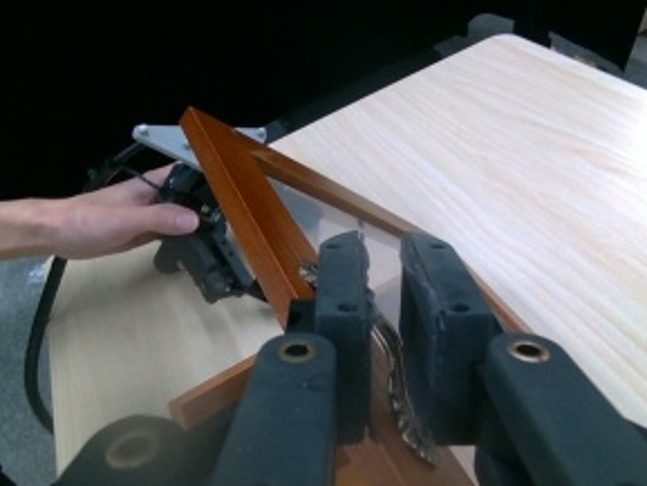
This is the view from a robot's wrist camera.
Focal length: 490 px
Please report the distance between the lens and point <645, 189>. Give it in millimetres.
approximately 387 mm
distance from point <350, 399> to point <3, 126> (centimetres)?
approximately 99.1 cm
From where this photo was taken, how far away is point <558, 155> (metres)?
approximately 0.437 m
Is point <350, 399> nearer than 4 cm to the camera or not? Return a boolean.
false
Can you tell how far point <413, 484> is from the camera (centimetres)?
approximately 8.8 cm
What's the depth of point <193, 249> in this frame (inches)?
approximately 13.8 in
